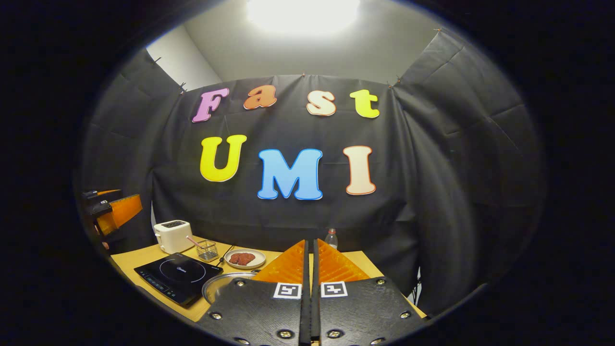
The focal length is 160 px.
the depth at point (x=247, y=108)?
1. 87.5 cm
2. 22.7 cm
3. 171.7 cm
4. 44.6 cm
1. 87.5 cm
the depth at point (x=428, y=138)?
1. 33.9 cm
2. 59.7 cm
2. 59.7 cm
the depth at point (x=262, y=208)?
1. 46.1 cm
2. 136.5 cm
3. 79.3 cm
3. 79.3 cm
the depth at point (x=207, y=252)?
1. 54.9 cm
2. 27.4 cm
1. 54.9 cm
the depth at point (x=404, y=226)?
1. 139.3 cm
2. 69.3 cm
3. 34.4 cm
2. 69.3 cm
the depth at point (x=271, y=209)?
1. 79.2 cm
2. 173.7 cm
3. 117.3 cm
1. 79.2 cm
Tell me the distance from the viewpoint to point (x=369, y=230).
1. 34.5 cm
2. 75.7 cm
2. 75.7 cm
